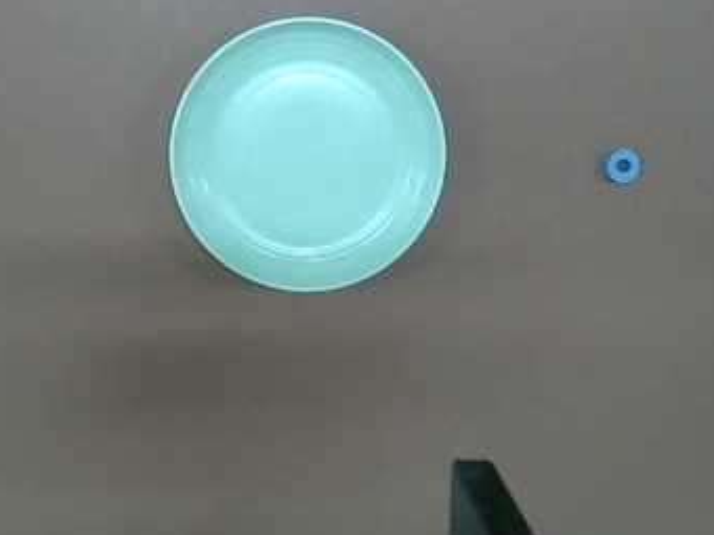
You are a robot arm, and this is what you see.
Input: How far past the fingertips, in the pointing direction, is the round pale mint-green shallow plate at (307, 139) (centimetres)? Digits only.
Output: 44.3
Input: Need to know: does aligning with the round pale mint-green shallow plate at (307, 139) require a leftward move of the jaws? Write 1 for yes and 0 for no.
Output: 0
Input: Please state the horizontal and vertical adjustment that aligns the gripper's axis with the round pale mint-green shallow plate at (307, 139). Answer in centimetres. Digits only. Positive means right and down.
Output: 4.1, -4.7
